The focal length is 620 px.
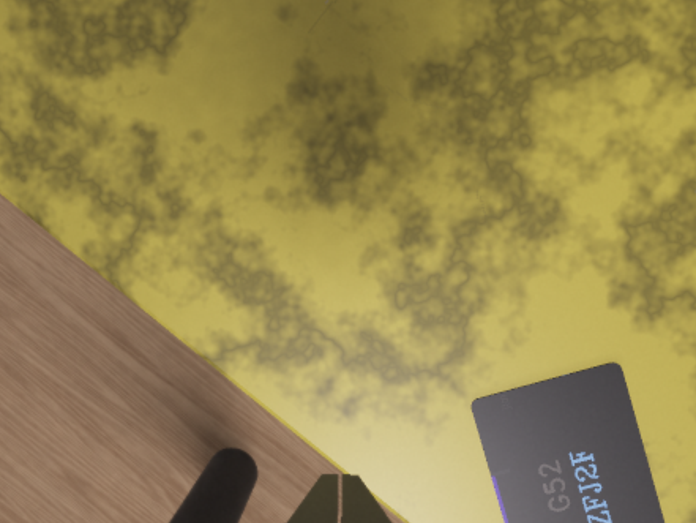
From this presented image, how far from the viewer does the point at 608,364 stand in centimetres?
22.0

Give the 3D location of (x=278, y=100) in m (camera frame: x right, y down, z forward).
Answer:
(-0.024, -0.057, 0.218)

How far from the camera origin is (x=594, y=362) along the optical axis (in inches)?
8.70

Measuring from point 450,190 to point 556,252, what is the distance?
4.3cm

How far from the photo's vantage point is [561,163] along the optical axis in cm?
21.6

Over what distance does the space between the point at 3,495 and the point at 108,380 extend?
29.3cm

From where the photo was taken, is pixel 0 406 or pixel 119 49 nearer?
pixel 119 49

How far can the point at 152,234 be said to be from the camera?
22.4cm

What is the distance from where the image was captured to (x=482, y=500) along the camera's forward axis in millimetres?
227

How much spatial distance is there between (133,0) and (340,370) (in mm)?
150

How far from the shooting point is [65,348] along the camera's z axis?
42.79 inches

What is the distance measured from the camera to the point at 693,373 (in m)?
0.220

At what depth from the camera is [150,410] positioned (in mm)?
1089

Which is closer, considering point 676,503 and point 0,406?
point 676,503

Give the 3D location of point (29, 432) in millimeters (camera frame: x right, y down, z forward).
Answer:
(-570, 305, 1102)

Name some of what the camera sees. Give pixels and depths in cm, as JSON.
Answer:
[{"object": "card", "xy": [572, 470], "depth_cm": 22.3}]

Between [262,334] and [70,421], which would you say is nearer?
[262,334]

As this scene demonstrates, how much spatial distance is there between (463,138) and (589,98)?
44 millimetres
